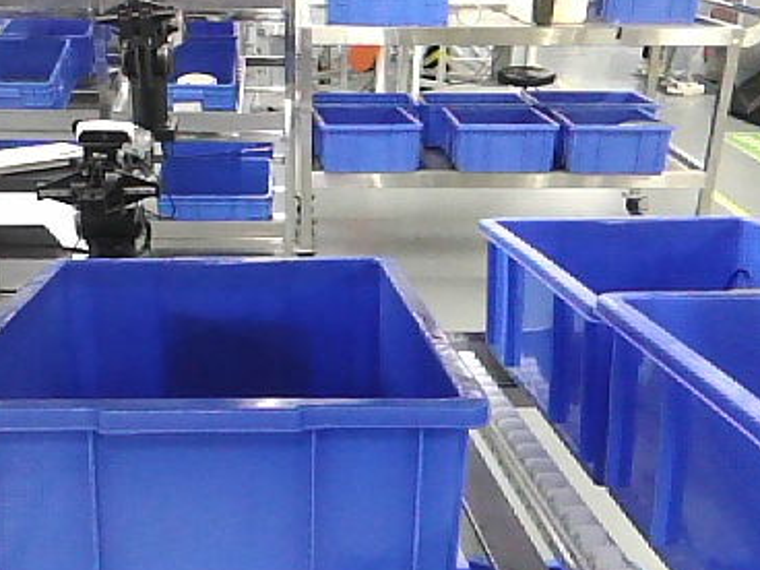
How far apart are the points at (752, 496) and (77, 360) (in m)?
0.684
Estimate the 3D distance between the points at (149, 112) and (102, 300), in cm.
106.1
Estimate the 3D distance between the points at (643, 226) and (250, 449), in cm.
84.6
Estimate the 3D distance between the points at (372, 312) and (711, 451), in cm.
45.4
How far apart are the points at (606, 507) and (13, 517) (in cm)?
49.5
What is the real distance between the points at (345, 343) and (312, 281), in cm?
7.5
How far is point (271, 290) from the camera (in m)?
1.059
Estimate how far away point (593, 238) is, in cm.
129.4
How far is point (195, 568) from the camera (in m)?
0.655
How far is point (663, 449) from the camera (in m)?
0.734
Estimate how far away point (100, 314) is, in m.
1.053
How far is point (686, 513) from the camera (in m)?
0.717
